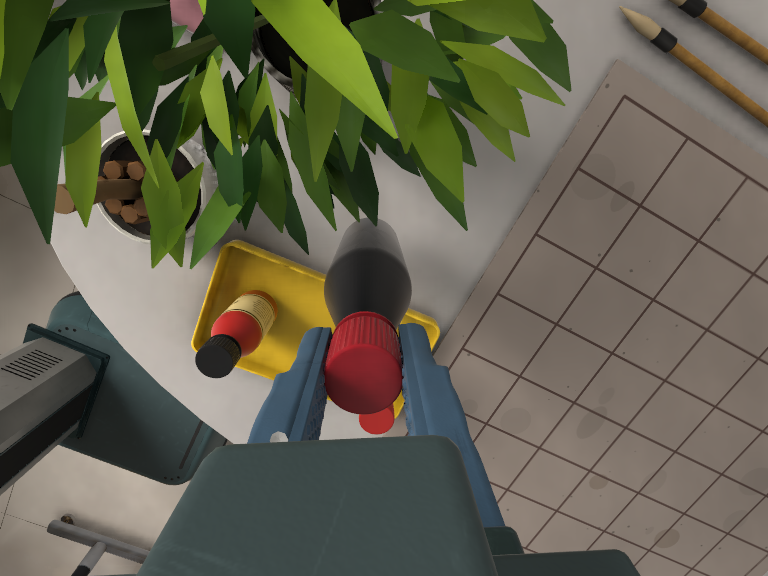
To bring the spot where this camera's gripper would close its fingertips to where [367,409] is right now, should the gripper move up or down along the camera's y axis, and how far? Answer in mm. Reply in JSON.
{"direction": "down", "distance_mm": 19}

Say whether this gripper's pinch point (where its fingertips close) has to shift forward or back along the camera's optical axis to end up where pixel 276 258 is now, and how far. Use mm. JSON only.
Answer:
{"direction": "forward", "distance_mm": 227}

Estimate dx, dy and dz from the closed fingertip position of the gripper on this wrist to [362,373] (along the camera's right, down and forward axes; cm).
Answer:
(0.0, 0.6, -3.4)

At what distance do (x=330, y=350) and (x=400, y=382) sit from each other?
2.8cm

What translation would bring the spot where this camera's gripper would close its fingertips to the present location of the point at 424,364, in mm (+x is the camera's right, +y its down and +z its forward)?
(21, 2, -38)

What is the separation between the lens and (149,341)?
43.8 cm

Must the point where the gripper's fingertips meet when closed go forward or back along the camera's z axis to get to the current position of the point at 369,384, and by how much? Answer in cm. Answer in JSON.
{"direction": "back", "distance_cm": 3.2}

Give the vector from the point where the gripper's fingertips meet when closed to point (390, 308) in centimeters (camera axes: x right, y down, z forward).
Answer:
(1.1, -1.4, 1.3)

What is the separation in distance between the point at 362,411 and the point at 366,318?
3.5 centimetres

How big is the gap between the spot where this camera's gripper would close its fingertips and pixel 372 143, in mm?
97

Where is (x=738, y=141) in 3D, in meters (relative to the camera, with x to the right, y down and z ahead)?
(0.347, -0.143, 0.382)

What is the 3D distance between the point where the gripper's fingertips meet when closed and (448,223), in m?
0.27

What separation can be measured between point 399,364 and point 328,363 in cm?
2.4

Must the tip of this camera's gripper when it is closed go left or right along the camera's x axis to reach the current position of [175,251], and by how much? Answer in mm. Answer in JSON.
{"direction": "left", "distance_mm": 63}

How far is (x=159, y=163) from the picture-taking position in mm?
120

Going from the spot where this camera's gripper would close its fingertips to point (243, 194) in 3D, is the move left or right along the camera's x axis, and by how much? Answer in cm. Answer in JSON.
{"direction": "left", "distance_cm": 3.7}

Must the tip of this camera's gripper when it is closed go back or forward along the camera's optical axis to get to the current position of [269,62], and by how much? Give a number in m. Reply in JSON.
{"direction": "forward", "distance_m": 0.060}

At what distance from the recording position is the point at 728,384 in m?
0.47

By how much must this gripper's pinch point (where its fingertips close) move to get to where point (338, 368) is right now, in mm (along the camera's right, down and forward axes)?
(-8, 4, -34)

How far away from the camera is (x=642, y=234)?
408 mm
